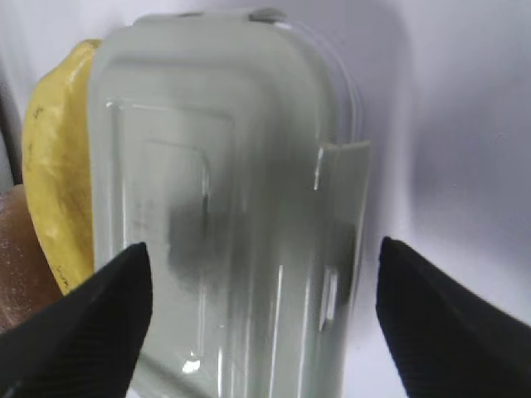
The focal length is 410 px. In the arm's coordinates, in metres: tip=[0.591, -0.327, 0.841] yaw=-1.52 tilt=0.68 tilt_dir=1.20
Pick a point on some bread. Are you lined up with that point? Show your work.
Bread: at (17, 249)
Going straight down, the gripper lands at: (263, 269)
Error right in the image ≈ -0.178 m
Error up in the image ≈ -0.030 m, after correcting for the viewing angle (in raw pixels, the point is above the landing spot)
Image right, in the arm's axes = (cos(yaw), sin(yaw)) = (cos(-1.52), sin(-1.52)) = (0.051, -0.999)
Image up, in the arm's axes = (-sin(yaw), cos(yaw)) = (0.999, 0.051)
Move = error right · image right + error up · image up = -0.178 · (0.051, -0.999) + (-0.030) · (0.999, 0.051) = (-0.039, 0.176) m
Goal = tip + move = (0.591, -0.327) + (-0.039, 0.176) = (0.552, -0.151) m
Distance to move = √((-0.039)² + 0.176²) = 0.180 m
Lined up (within 0.02 m)? 0.180 ≥ 0.02, so no
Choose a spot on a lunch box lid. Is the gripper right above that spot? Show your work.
Lunch box lid: at (225, 208)
Going straight down, the gripper lands at: (263, 269)
Error right in the image ≈ -0.005 m
Error up in the image ≈ 0.020 m
Image right, in the arm's axes = (cos(yaw), sin(yaw)) = (cos(-1.52), sin(-1.52)) = (0.051, -0.999)
Image up, in the arm's axes = (-sin(yaw), cos(yaw)) = (0.999, 0.051)
Move = error right · image right + error up · image up = -0.005 · (0.051, -0.999) + 0.020 · (0.999, 0.051) = (0.020, 0.006) m
Goal = tip + move = (0.591, -0.327) + (0.020, 0.006) = (0.611, -0.321) m
Distance to move = √(0.020² + 0.006²) = 0.021 m
Lined up (within 0.02 m)? 0.021 ≥ 0.02, so no
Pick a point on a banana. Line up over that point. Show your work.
Banana: at (54, 183)
Going straight down, the gripper lands at: (263, 269)
Error right in the image ≈ -0.151 m
Error up in the image ≈ 0.010 m
Image right, in the arm's axes = (cos(yaw), sin(yaw)) = (cos(-1.52), sin(-1.52)) = (0.051, -0.999)
Image up, in the arm's axes = (-sin(yaw), cos(yaw)) = (0.999, 0.051)
Move = error right · image right + error up · image up = -0.151 · (0.051, -0.999) + 0.010 · (0.999, 0.051) = (0.002, 0.151) m
Goal = tip + move = (0.591, -0.327) + (0.002, 0.151) = (0.593, -0.176) m
Distance to move = √(0.002² + 0.151²) = 0.151 m
Lined up already (within 0.02 m)? 0.151 ≥ 0.02, so no
